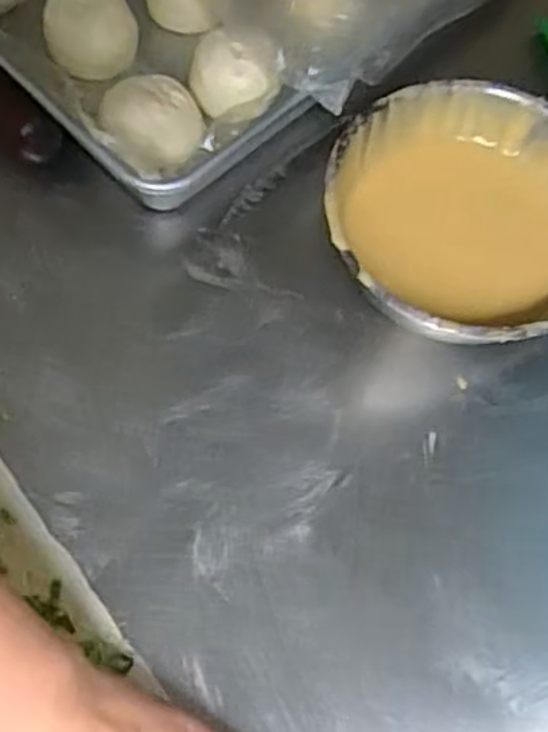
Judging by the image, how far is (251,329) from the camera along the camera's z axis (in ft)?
1.622

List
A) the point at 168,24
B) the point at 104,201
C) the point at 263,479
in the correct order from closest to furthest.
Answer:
the point at 263,479, the point at 104,201, the point at 168,24

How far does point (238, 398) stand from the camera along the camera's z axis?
472 millimetres

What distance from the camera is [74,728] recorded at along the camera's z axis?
0.329m

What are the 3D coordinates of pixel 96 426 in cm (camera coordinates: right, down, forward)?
(-10.5, 3.6, 45.6)

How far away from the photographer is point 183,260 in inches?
20.16

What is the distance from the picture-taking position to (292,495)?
1.475 ft

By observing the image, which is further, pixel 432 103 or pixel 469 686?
pixel 432 103

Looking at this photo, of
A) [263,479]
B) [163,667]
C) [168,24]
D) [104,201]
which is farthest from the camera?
[168,24]

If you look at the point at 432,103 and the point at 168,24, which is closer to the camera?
the point at 432,103

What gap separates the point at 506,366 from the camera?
51.1cm

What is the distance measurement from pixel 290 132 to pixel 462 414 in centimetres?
21.4

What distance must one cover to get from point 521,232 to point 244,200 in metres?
0.175

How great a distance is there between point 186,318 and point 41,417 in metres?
0.108

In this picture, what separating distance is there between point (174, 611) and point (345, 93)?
317mm

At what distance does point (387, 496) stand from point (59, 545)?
0.188 meters

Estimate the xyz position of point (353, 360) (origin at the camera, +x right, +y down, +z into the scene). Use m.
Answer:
(0.048, -0.002, 0.488)

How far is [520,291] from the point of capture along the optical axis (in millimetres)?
486

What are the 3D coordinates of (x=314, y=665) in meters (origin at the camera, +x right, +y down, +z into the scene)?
(0.022, 0.161, 0.411)

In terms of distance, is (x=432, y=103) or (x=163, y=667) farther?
(x=432, y=103)

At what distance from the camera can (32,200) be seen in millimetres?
510

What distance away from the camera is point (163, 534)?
43.5cm

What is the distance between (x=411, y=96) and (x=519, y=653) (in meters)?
0.324
